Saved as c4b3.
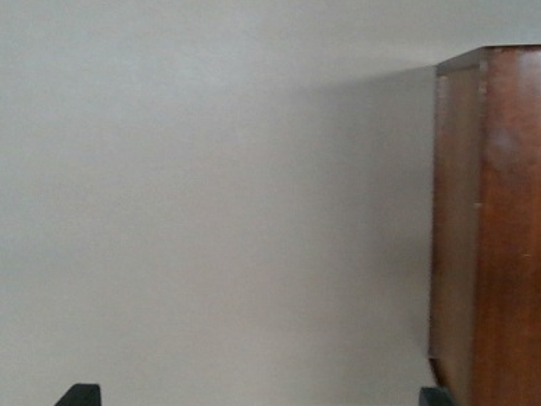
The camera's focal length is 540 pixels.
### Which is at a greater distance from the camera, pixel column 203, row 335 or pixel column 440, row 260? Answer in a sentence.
That's pixel column 203, row 335.

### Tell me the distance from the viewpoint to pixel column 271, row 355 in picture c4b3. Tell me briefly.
Looks like 660 millimetres.

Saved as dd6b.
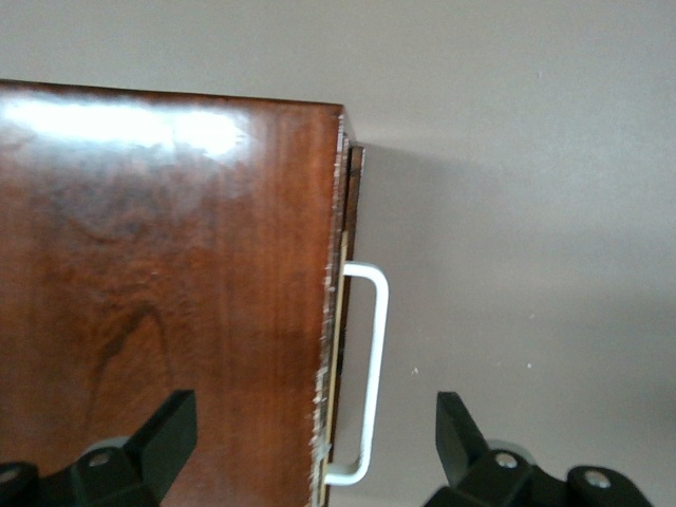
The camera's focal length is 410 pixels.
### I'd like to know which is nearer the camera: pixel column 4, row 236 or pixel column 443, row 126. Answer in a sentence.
Pixel column 4, row 236 sits closer.

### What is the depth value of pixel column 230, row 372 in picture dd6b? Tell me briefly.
About 231 millimetres from the camera.

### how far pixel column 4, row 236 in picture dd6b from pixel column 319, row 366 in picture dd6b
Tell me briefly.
Approximately 188 millimetres.

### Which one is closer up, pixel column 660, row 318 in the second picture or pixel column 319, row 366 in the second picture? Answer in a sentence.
I'd say pixel column 319, row 366 in the second picture.

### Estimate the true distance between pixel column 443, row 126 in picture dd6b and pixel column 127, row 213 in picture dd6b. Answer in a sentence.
It's about 300 millimetres.

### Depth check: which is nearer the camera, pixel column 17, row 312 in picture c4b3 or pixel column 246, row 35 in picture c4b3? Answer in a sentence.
Pixel column 246, row 35 in picture c4b3 is closer to the camera.

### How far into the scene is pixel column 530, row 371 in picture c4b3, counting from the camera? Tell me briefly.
Maybe 405 millimetres.

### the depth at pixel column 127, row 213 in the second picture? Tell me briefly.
Estimated at 217 millimetres.

